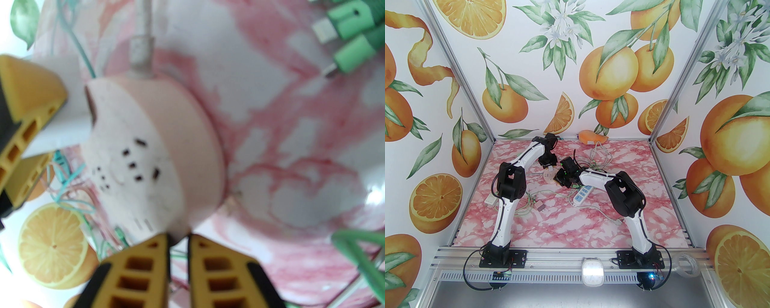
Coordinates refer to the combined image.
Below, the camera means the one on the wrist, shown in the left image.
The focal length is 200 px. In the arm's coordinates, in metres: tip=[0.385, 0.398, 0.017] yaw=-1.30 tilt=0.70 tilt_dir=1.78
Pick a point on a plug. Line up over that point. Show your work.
Plug: at (59, 132)
Going straight down, the gripper lands at: (212, 217)
Gap right in the image ≈ -0.052 m
Gap up in the image ≈ 0.054 m
Image right, in the arm's axes = (cos(yaw), sin(yaw)) = (cos(-1.30), sin(-1.30)) = (0.267, -0.964)
Image up, in the arm's axes = (-sin(yaw), cos(yaw)) = (0.964, 0.267)
Move = gap right × image right + gap up × image up = -0.052 × (0.267, -0.964) + 0.054 × (0.964, 0.267) = (0.038, 0.065) m
New position = tip + move = (0.385, 0.398) + (0.038, 0.065) = (0.423, 0.463) m
Distance to move = √(0.038² + 0.065²) = 0.075 m
Lined up already (within 0.02 m)? 0.075 ≥ 0.02, so no
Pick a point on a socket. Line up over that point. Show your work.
Socket: at (155, 151)
Going straight down, the gripper lands at: (212, 217)
Gap right in the image ≈ -0.011 m
Gap up in the image ≈ 0.049 m
Image right, in the arm's axes = (cos(yaw), sin(yaw)) = (cos(-1.30), sin(-1.30)) = (0.267, -0.964)
Image up, in the arm's axes = (-sin(yaw), cos(yaw)) = (0.964, 0.267)
Move = gap right × image right + gap up × image up = -0.011 × (0.267, -0.964) + 0.049 × (0.964, 0.267) = (0.044, 0.024) m
New position = tip + move = (0.385, 0.398) + (0.044, 0.024) = (0.429, 0.422) m
Distance to move = √(0.044² + 0.024²) = 0.050 m
Lined up already (within 0.02 m)? 0.050 ≥ 0.02, so no
